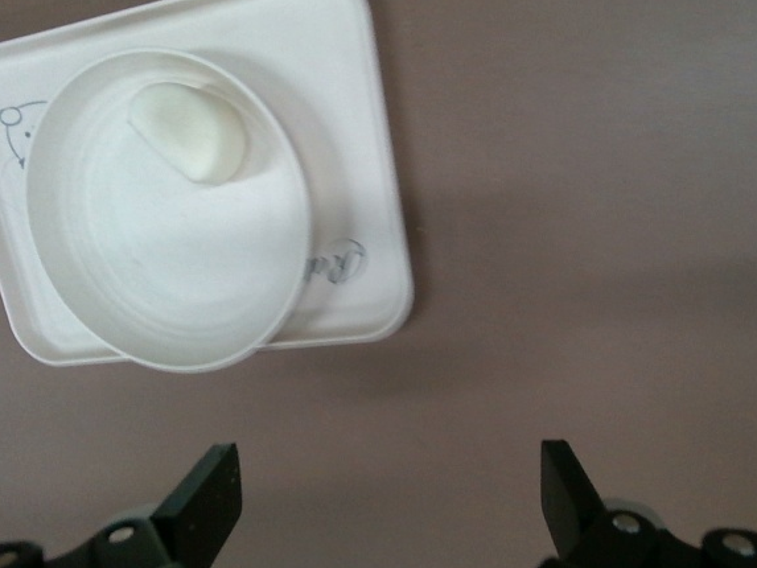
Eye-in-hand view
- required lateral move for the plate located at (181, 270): left
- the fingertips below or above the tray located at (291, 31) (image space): below
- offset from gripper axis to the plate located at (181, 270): 149 millimetres left; 36 millimetres up
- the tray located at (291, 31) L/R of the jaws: left
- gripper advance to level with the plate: 181 millimetres
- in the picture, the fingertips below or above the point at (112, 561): above
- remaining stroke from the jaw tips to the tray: 153 millimetres
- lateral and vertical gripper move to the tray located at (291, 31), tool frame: 65 millimetres left; 179 millimetres up
